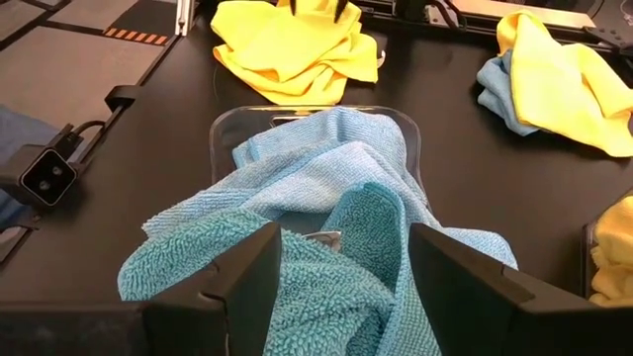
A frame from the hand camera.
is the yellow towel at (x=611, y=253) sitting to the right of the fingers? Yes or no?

yes

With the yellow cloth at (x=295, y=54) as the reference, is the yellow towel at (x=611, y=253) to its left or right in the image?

right

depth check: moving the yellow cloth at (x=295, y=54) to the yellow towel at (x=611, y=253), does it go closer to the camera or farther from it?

closer

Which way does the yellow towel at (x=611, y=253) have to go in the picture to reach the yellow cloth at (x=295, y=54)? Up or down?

up

